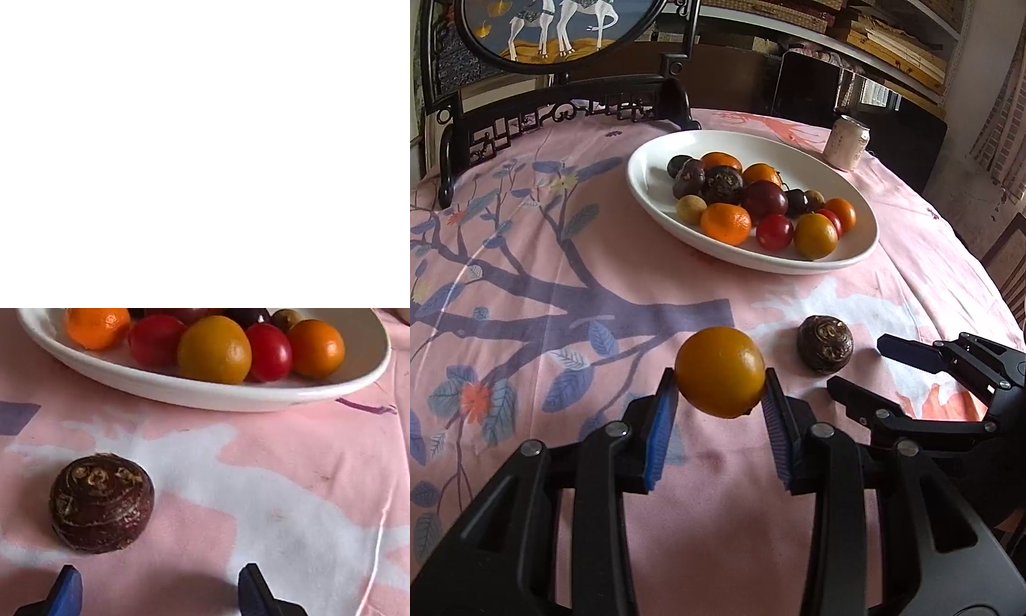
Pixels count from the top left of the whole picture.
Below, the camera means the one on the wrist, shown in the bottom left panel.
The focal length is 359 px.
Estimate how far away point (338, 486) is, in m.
0.155
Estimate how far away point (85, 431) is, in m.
0.170
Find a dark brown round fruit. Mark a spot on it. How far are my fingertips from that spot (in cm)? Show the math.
Where the fingertips would meet: pixel (165, 580), depth ≈ 12.9 cm
Dark brown round fruit: pixel (102, 504), depth ≈ 12.2 cm
Forward = object depth - fingertip depth = 12.2 - 12.9 = -0.7 cm
Right of the fingertips ≈ -2.2 cm
Down from the fingertips ≈ -2.9 cm
Straight-line distance = sqrt(forward^2 + right^2 + down^2) = sqrt((-0.7)^2 + (-2.2)^2 + (-2.9)^2) = 3.7 cm
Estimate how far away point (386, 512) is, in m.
0.147
